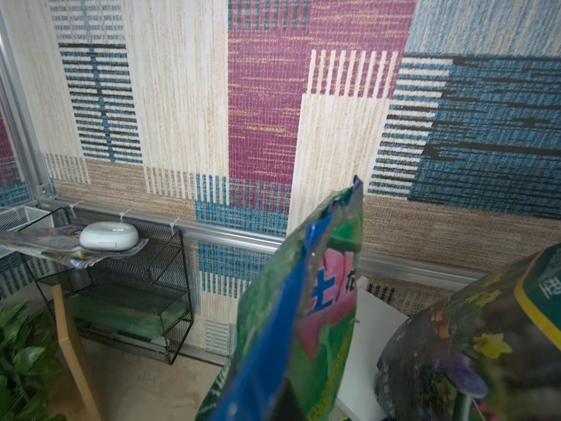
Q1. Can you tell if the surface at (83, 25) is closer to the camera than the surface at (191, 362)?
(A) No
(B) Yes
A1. B

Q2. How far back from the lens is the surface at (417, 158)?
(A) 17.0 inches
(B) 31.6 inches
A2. A

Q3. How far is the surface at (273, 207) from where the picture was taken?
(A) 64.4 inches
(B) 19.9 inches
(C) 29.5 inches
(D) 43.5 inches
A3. B

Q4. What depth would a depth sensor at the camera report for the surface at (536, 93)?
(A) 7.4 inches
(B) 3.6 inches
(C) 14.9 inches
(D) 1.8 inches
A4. C

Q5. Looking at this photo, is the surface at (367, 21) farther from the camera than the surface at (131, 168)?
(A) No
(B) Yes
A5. A

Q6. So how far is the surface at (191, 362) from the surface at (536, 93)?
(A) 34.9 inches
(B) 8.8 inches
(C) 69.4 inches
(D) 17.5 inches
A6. A

